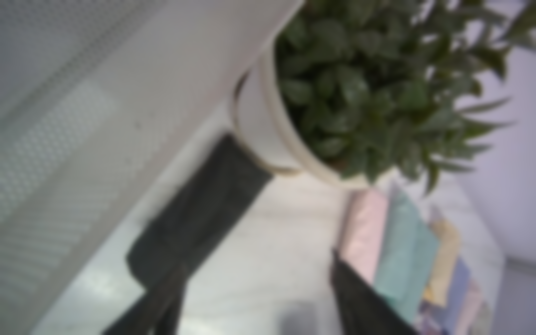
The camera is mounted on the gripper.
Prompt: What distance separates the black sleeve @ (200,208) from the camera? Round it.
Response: Approximately 19 cm.

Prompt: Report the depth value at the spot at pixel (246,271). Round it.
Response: The camera is 26 cm from the spot at pixel (246,271).

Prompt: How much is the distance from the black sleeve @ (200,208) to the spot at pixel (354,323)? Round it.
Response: approx 15 cm

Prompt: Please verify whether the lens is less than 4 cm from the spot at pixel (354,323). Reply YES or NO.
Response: NO

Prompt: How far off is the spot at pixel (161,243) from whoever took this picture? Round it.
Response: About 18 cm from the camera.

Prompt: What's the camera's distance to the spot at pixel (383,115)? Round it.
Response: 11 cm or so.

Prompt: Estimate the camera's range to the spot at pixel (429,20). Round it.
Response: Roughly 11 cm from the viewpoint.

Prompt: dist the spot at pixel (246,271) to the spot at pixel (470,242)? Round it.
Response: Somewhere around 67 cm.

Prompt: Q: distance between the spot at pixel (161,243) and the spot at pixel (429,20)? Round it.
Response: approx 25 cm

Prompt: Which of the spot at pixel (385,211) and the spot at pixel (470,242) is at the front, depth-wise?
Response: The spot at pixel (385,211) is closer to the camera.

